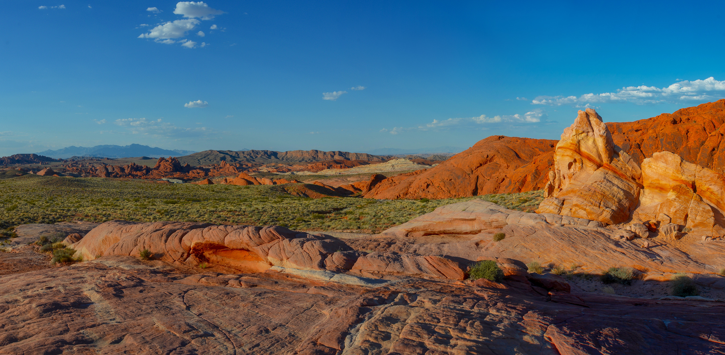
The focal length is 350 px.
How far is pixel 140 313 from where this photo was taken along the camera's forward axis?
8.42 meters

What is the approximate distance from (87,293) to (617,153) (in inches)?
909

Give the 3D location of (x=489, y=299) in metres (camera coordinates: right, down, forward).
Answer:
(3.28, 3.17, 9.02)

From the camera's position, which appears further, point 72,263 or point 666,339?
point 72,263

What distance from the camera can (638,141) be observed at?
113 feet

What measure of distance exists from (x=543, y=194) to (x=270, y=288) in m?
23.0

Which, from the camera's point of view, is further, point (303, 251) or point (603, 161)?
point (603, 161)

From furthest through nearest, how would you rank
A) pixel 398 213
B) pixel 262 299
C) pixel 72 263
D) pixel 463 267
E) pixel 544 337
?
pixel 398 213
pixel 72 263
pixel 463 267
pixel 262 299
pixel 544 337

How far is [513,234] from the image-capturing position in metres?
17.0

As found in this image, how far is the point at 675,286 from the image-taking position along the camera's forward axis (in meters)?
11.6

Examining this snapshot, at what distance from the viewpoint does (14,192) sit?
48469 mm

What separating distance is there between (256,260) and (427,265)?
6.78m

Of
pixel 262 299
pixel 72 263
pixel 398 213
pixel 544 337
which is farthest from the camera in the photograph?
pixel 398 213

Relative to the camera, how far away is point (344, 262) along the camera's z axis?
1266cm

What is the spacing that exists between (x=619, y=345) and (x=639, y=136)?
1468 inches

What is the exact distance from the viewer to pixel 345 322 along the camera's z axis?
7.51 m

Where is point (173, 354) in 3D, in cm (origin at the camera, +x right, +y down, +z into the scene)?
(-347, 325, 638)

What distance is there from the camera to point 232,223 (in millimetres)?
30547

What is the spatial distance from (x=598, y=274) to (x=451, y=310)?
9.02 metres

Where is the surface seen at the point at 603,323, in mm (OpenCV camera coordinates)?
(5268, 3190, 7586)

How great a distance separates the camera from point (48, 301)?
28.2 feet

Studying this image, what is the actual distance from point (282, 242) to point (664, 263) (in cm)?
1454

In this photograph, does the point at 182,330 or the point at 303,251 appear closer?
the point at 182,330
